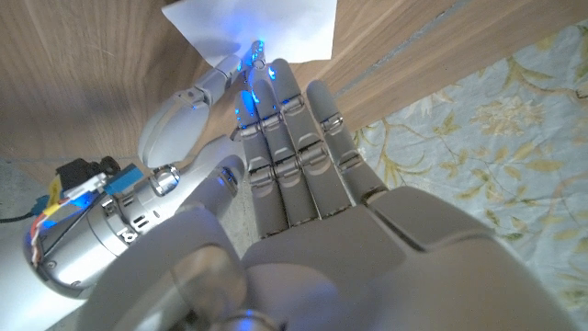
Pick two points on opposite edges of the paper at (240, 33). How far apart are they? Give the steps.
Actual size ≈ 14.8 cm
Edge pixels: (182, 33), (333, 33)
Apparent size = 333 - 182 = 151 px
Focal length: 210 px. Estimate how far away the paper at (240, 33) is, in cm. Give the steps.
Distance from the camera = focal length · actual size / apparent size = 210 · 14.8 / 151 = 20.6 cm
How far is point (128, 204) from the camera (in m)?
0.17
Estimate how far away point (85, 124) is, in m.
0.30
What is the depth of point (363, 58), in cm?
29.3
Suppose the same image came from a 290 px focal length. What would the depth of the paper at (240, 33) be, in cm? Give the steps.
Distance from the camera = focal length · actual size / apparent size = 290 · 14.8 / 151 = 28.4 cm
